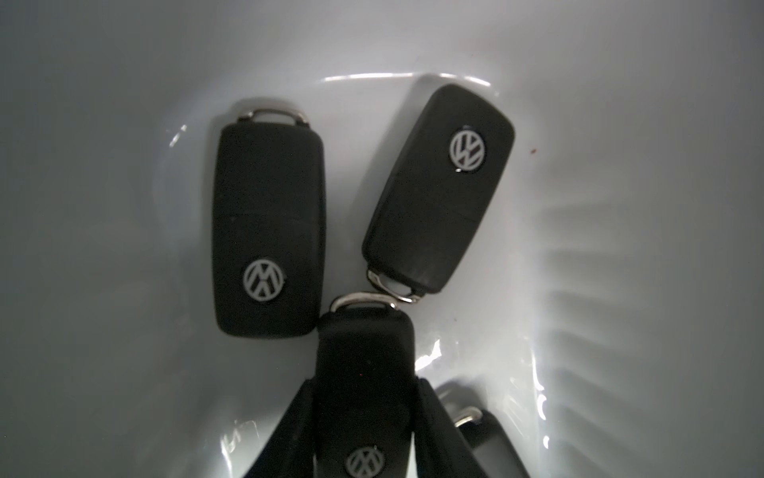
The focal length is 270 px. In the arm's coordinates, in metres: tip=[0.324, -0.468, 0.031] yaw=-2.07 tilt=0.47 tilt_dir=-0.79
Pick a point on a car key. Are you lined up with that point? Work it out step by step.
Car key: pixel (366, 343)
Going straight down, the gripper lands at: (369, 391)
Gap right in the image ≈ -0.003 m
Gap up in the image ≈ 0.021 m
Image right, in the arm's axes = (cos(yaw), sin(yaw)) = (cos(-2.07), sin(-2.07)) = (-0.479, -0.878)
Image up, in the arm's axes = (-sin(yaw), cos(yaw)) = (0.878, -0.479)
Move = gap right * image right + gap up * image up = -0.003 * (-0.479, -0.878) + 0.021 * (0.878, -0.479) = (0.020, -0.007) m
Target = tip + move = (0.324, -0.468) + (0.020, -0.007) = (0.344, -0.475) m
Distance to move = sqrt(0.020^2 + (-0.007)^2) = 0.021 m
Lined up (within 0.02 m)? 0.021 >= 0.02, so no
